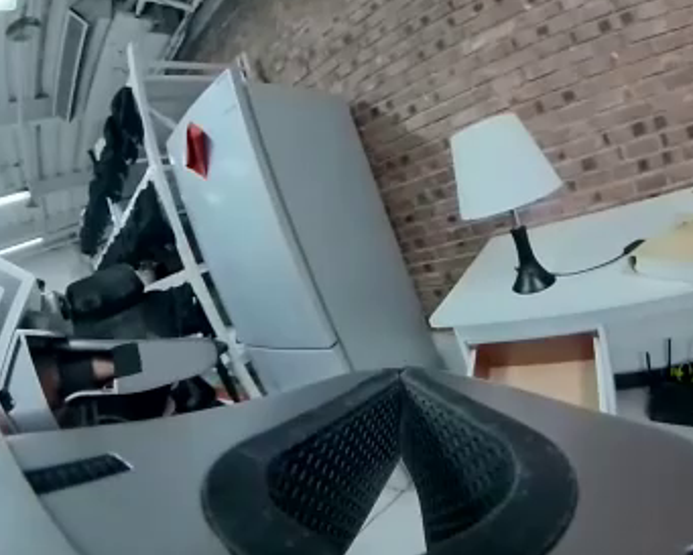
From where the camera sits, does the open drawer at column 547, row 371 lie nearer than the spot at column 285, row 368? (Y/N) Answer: Y.
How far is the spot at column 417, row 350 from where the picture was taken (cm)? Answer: Around 129.8 centimetres.
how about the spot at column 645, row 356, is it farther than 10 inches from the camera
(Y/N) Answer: Y.
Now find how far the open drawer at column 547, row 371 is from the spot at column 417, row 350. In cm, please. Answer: Around 67.0 centimetres.
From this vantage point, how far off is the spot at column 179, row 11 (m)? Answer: Around 1.434 metres.
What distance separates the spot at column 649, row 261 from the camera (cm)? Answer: Around 39.3 centimetres.
